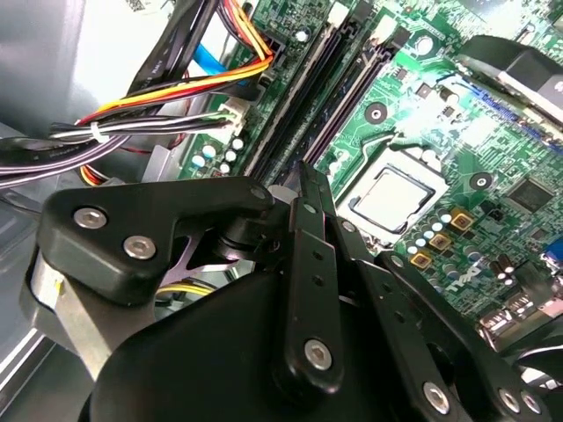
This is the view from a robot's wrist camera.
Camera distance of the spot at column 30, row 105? 9.0 in, roughly.
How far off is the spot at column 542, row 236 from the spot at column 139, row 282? Somewhere around 9.4 in.
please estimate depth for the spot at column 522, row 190 7.8 in from the camera.
